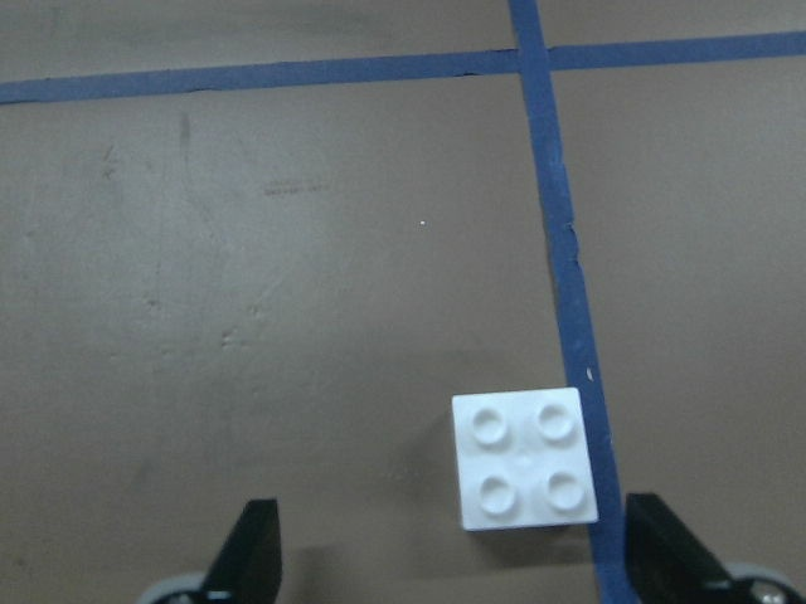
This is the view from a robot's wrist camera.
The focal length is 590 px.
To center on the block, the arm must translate right.
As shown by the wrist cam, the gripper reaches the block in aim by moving up.
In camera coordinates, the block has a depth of fourteen centimetres.
